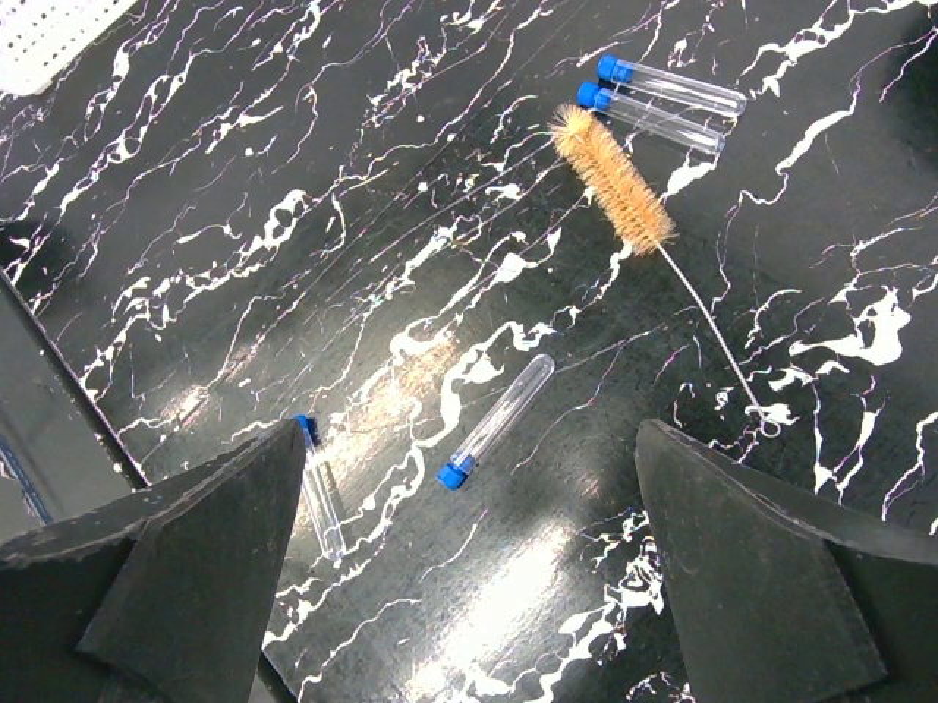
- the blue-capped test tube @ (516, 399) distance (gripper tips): 6 inches.
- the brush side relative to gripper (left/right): Right.
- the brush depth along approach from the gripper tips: 8 inches.
